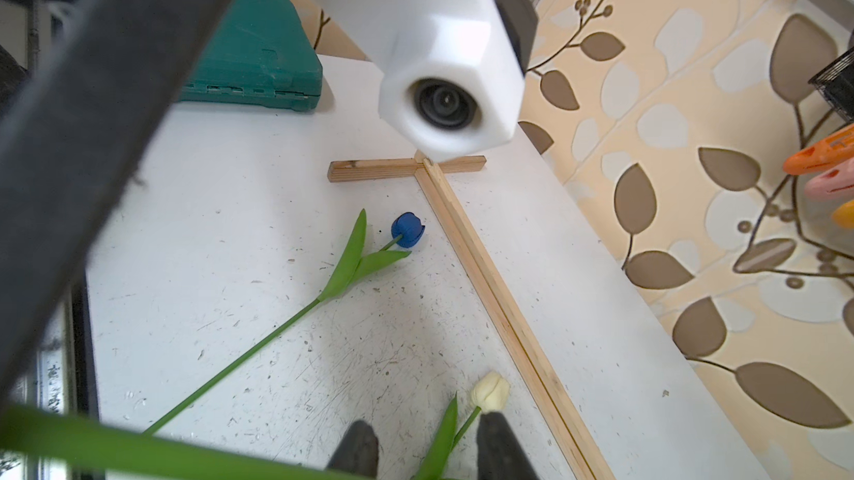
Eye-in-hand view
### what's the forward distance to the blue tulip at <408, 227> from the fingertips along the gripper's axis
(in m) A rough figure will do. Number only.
0.33

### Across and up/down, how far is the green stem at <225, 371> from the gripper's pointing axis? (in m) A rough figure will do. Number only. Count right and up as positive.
(-0.16, -0.13)

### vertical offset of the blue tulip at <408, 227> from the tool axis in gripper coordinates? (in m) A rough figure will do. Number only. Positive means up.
-0.09

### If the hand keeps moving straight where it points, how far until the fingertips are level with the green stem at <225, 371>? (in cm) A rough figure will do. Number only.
15

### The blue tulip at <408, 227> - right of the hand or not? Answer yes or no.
No

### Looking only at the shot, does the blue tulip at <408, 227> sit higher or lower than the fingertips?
Higher

